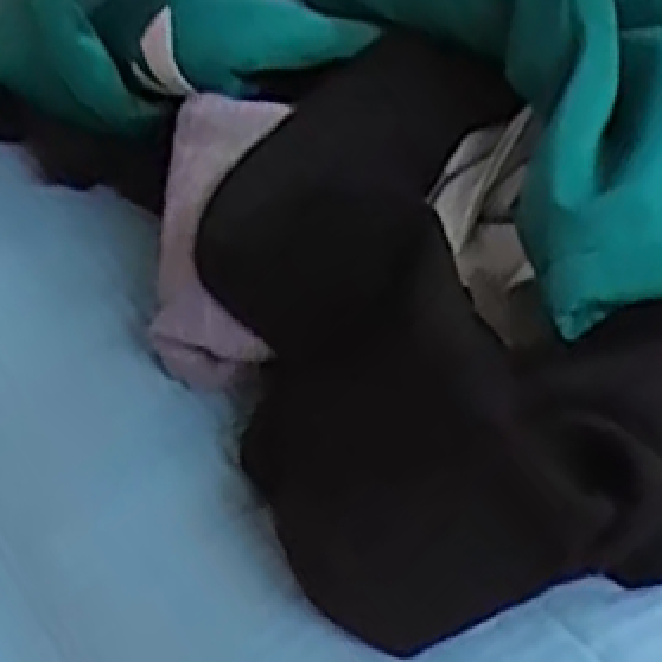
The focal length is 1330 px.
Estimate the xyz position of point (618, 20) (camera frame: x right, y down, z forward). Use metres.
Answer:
(0.122, -0.132, 0.578)

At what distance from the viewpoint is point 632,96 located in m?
0.56

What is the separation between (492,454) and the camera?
1.674ft

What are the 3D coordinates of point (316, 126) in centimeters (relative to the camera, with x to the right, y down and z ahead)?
(-0.7, -9.9, 65.5)

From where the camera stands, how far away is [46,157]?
810 mm

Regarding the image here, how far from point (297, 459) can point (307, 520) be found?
0.096 ft

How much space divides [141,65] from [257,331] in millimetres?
208

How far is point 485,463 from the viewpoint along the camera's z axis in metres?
0.52

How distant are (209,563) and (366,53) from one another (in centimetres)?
27.8

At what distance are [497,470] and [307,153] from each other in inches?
8.29

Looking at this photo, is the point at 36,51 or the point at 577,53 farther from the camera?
the point at 36,51

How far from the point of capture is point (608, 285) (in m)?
0.51

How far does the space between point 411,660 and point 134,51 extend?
397 millimetres

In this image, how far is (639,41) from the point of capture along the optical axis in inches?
22.65

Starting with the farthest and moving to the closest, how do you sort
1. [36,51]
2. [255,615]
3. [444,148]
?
[36,51]
[444,148]
[255,615]

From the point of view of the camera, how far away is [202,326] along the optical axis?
2.011 ft

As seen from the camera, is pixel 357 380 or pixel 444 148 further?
pixel 444 148

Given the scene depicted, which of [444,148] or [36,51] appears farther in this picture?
[36,51]

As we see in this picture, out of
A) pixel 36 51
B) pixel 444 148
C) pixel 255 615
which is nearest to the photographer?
pixel 255 615

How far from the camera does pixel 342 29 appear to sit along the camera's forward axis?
0.70 m

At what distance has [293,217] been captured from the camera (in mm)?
628

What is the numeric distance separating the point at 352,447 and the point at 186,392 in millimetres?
150

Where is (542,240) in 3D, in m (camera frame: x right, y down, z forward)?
(0.083, -0.035, 0.529)
